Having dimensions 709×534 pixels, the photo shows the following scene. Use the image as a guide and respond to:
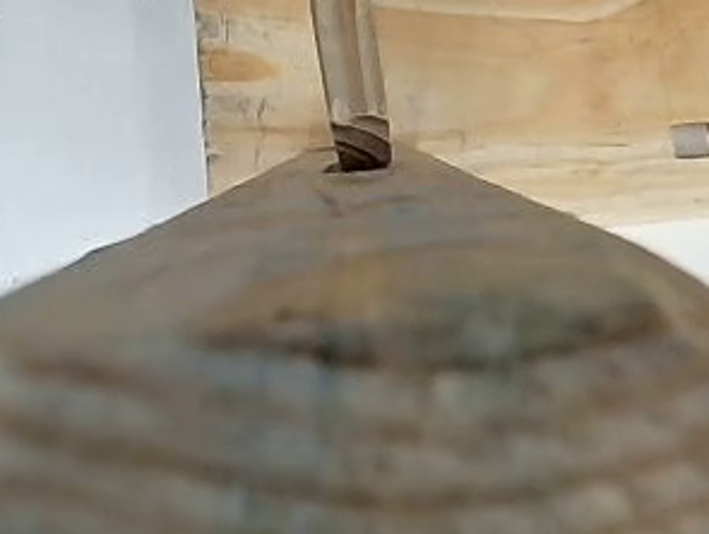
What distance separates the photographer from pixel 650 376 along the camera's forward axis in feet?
0.203

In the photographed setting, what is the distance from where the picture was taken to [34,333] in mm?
63

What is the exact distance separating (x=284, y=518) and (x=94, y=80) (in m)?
0.233

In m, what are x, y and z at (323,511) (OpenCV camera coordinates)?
(-0.002, 0.018, 0.054)

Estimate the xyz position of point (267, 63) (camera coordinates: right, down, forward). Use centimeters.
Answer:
(-2.9, -6.9, 24.2)

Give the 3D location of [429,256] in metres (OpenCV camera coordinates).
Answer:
(0.007, -0.001, 0.072)

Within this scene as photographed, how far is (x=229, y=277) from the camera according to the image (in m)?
0.071

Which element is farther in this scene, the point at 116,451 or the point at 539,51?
the point at 539,51

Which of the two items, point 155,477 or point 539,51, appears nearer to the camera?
point 155,477

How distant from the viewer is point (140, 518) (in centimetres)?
5.4

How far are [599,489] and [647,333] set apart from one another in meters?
0.016

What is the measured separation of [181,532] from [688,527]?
0.037 metres

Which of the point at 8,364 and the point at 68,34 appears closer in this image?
the point at 8,364

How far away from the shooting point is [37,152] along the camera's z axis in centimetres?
24.8

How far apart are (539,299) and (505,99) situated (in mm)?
197

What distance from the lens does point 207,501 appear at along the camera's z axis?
0.055 meters

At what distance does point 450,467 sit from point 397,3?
0.219 m

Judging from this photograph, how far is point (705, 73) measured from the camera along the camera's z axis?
0.260 m

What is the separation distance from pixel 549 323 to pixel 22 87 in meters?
0.239

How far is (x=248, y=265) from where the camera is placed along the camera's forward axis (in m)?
0.073

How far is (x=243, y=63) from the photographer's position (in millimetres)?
241
